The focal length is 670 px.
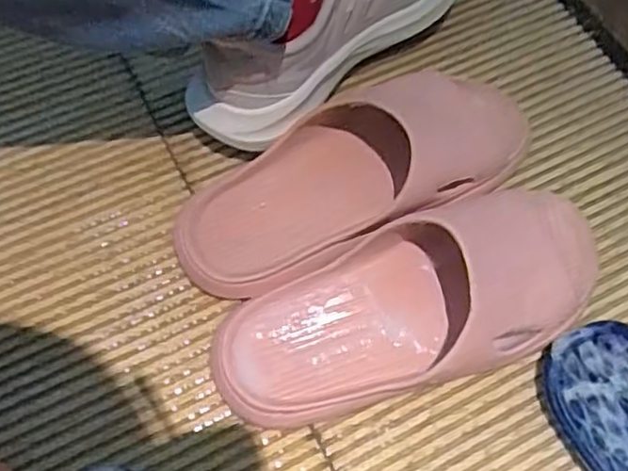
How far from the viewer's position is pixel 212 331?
1.413 ft

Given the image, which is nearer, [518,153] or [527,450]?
[527,450]

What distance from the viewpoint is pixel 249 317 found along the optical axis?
419 mm

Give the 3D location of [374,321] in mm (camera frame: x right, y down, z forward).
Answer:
(38, 55, 430)

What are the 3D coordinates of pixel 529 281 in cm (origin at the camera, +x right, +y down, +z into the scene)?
(13.5, 2.9, 42.5)

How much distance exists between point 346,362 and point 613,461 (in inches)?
6.56

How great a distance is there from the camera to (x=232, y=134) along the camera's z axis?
46.2cm

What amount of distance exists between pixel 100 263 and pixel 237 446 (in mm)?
151

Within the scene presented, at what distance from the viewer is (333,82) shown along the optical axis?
0.50 metres

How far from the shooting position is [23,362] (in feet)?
1.35

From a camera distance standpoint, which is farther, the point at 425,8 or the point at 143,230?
the point at 425,8

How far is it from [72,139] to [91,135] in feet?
0.05

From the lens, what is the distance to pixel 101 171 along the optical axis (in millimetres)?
475

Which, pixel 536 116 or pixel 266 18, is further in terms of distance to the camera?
pixel 536 116

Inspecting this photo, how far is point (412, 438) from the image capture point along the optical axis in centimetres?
41.4

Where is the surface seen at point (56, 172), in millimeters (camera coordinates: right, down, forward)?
(-181, -44, 472)

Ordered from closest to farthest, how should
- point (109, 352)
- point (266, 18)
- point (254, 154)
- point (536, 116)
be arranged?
point (266, 18) < point (109, 352) < point (254, 154) < point (536, 116)

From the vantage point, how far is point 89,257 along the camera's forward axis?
0.45 m

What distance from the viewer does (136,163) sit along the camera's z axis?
0.48m

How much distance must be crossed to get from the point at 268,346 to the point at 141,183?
0.496 feet

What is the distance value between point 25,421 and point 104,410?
0.151 ft

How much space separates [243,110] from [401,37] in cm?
14.6

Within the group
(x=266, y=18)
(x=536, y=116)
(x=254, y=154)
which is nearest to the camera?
(x=266, y=18)
